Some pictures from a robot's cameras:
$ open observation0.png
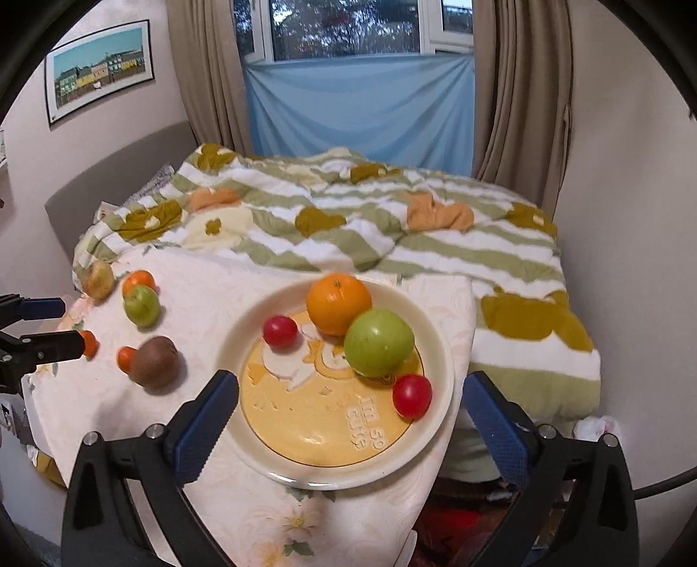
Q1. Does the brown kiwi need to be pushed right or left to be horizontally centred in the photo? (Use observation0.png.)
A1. right

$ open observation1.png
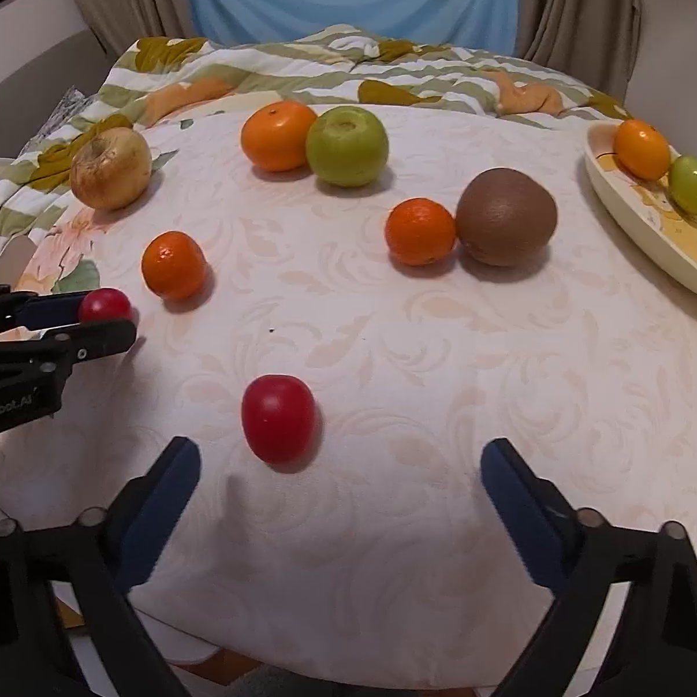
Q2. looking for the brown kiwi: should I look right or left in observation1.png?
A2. right

